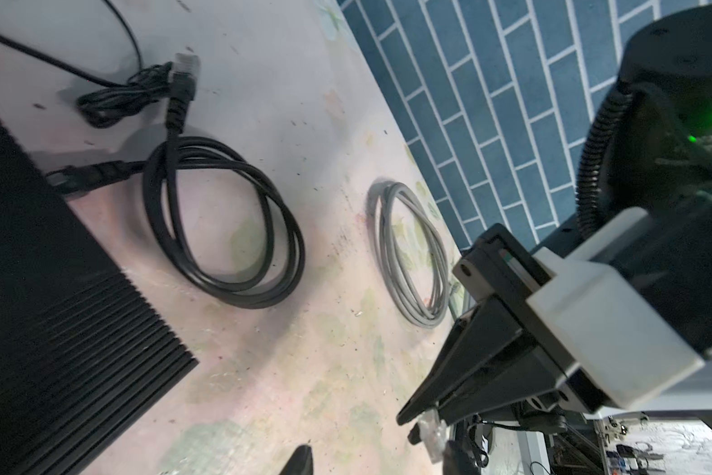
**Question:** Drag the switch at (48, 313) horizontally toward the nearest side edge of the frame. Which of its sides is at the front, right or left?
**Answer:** Left

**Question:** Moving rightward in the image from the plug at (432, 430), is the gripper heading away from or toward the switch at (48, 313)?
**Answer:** Away from

